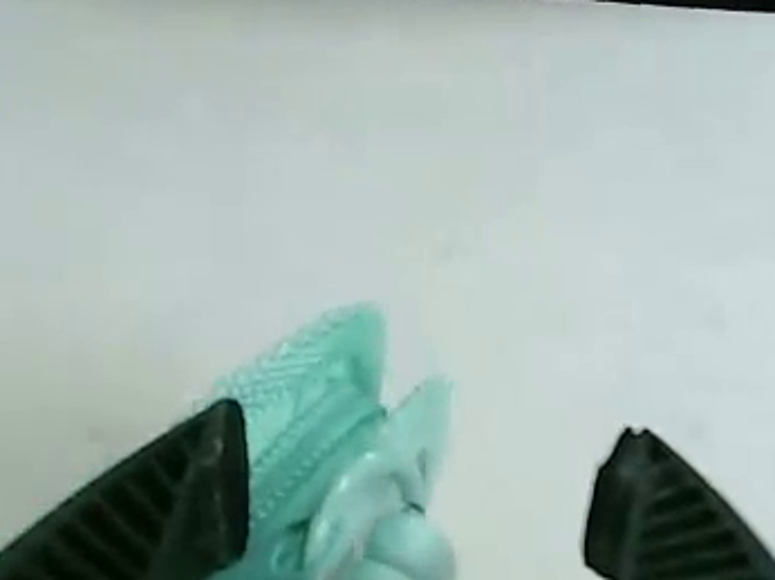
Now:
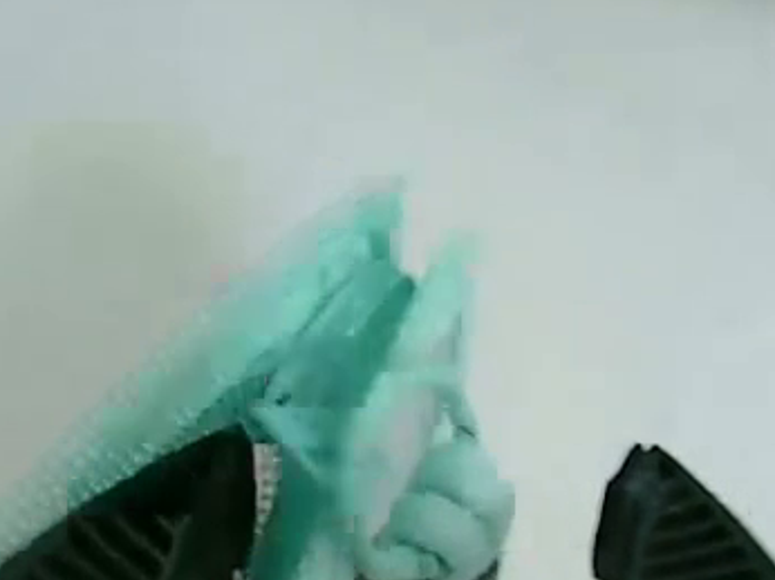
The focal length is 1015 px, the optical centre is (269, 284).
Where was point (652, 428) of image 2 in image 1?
[510, 324]
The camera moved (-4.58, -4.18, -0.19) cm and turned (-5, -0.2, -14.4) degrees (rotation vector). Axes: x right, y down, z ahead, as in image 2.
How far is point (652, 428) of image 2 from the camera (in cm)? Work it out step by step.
In image 1: (510, 324)
Lens distortion: small
Without the rotation = (510, 324) rotated by (5, 0.2, 14.4) degrees = (507, 295)
Shift in x = 507 - 652 = -145 px
Pixels from centre = 507 - 269 = 238 px
Depth = (focal length * move right - pixels from centre * move ahead) / shift = (1015 * (-4.58) - 238 * (-0.19)) / (-145) = (-4648.7 - (-45.22)) / (-145) = -4603.48 / (-145) = 31.7 cm
